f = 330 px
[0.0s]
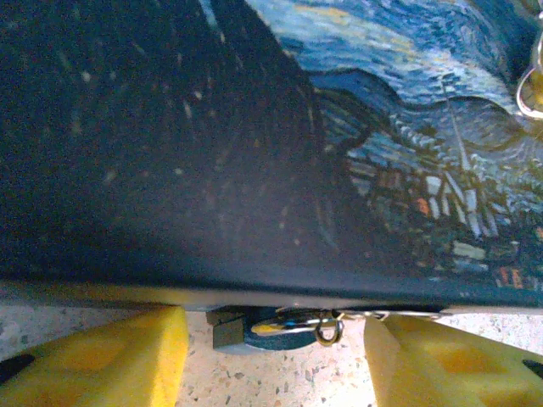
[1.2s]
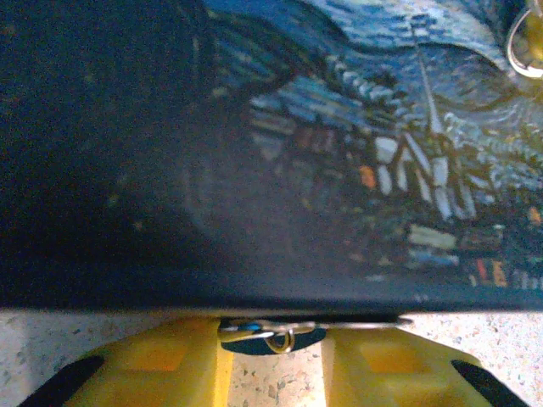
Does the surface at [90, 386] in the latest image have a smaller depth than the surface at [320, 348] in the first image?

Yes

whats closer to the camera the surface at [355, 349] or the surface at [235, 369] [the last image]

The surface at [355, 349]

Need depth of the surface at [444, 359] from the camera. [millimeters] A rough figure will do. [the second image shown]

62 mm

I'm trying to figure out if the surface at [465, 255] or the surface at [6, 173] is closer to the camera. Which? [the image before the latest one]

The surface at [6, 173]

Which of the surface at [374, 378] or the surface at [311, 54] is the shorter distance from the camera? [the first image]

The surface at [311, 54]

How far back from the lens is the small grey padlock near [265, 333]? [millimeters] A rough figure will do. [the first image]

81 mm

